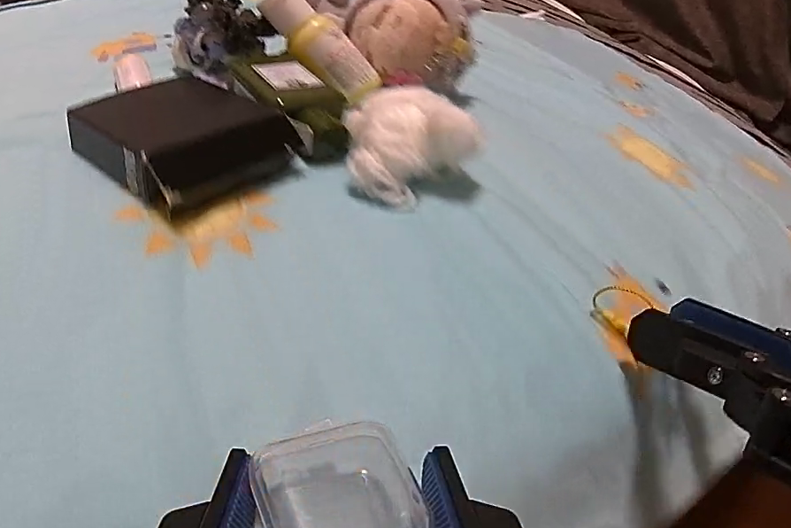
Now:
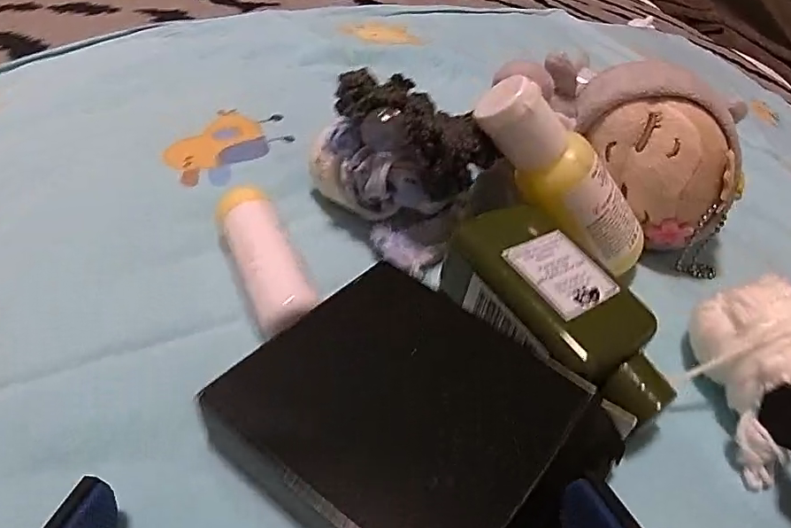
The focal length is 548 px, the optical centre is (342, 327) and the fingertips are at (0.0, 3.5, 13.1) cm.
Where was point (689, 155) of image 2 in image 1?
[408, 25]
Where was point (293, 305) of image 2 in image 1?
[136, 86]
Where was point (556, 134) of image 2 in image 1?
[303, 10]
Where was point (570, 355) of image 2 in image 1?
[274, 104]
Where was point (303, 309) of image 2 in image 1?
[140, 86]
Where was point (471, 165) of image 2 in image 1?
[259, 36]
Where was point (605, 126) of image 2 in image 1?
[358, 18]
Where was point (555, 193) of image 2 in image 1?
[303, 45]
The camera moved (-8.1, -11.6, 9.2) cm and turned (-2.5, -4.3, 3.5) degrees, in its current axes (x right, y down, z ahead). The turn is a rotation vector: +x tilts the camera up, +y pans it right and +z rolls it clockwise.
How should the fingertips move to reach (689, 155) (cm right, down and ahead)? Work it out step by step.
Match in image 1: (408, 25)
Lens distortion: too large to triangulate
Estimated depth ≈ 16.2 cm
Right of the camera ≈ 12.6 cm
Down from the camera ≈ -6.2 cm
From the fingertips = (right, down, depth) - fingertips = (12.6, -6.2, 16.2) - (0.0, 3.5, 13.1) = (12.6, -9.7, 3.1) cm
Between the fingers? no
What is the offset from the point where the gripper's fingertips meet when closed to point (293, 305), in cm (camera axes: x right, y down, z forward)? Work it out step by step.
Match in image 1: (136, 86)
Lens distortion: too large to triangulate
Estimated depth ≈ 14.8 cm
Right of the camera = (x - centre x) * depth / focal length = (293 - 342) * 14.8 / 548 = -1.3 cm
Down from the camera = (y - centre y) * depth / focal length = (305 - 327) * 14.8 / 548 = -0.6 cm
From the fingertips = (right, down, depth) - fingertips = (-1.3, -0.6, 14.8) - (0.0, 3.5, 13.1) = (-1.3, -4.1, 1.7) cm
Between the fingers? no
